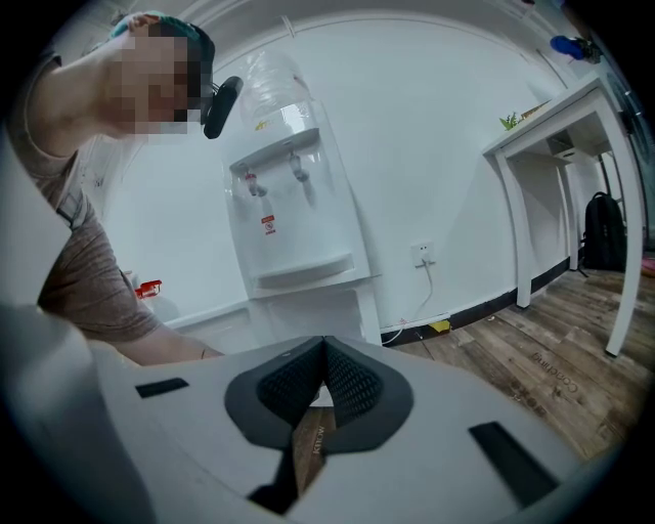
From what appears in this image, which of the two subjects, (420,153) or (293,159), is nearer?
(293,159)

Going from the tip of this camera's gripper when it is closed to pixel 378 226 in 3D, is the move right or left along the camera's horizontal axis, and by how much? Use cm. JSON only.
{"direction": "right", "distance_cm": 20.0}

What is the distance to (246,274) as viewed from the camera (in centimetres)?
34.7

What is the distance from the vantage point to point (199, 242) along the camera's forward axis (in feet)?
2.18

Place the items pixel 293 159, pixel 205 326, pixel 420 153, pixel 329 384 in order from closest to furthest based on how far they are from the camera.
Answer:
pixel 329 384
pixel 293 159
pixel 205 326
pixel 420 153

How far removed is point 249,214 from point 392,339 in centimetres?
67.7

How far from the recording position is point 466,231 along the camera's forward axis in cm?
49.6

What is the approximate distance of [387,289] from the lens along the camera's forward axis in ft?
1.87

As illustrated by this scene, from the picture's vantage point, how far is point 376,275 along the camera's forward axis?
1.880 feet

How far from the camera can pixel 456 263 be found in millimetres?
516

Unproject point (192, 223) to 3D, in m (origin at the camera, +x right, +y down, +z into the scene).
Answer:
(-0.715, -0.199, 0.664)

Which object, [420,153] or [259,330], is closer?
[259,330]

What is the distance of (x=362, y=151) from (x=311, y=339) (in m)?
0.67

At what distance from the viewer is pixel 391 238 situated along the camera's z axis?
551 millimetres

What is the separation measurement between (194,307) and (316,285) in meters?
0.79

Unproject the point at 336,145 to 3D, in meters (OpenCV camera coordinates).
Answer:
(0.021, -0.247, 0.286)

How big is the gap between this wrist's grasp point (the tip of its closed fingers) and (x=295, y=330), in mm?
323

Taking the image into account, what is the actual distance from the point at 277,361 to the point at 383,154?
0.70 m

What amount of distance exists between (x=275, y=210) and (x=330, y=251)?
0.16 m

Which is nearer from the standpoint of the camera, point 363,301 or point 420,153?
point 363,301

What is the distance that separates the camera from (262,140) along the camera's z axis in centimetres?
29.9

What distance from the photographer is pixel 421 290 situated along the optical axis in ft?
1.80

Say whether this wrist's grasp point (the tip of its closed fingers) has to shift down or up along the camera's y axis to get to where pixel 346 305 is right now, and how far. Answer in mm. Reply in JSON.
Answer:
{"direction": "down", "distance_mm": 56}

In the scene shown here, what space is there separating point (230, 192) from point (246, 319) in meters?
0.33

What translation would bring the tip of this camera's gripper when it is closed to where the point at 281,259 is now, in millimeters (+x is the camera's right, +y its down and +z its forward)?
(-98, -56, 250)

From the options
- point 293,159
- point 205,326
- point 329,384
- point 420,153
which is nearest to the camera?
point 329,384

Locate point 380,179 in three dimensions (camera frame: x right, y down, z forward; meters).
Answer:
(0.206, -0.311, 0.535)
